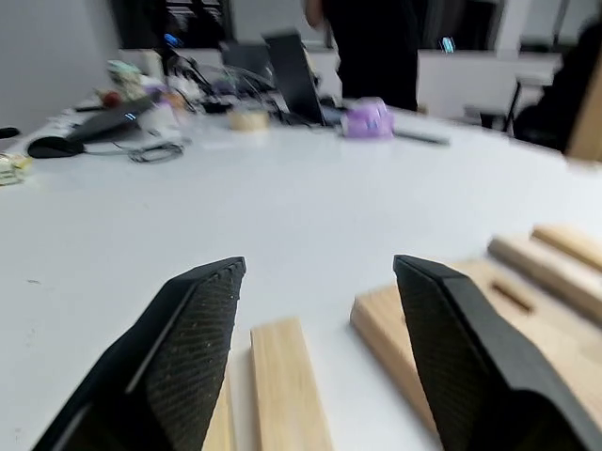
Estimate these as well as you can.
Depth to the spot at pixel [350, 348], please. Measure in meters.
0.202
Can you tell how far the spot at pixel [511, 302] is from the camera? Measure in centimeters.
21.7
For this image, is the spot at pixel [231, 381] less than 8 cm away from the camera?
no
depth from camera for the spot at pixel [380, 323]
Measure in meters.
0.193
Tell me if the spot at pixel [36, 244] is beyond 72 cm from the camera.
no
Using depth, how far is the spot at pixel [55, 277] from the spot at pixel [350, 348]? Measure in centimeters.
27.1
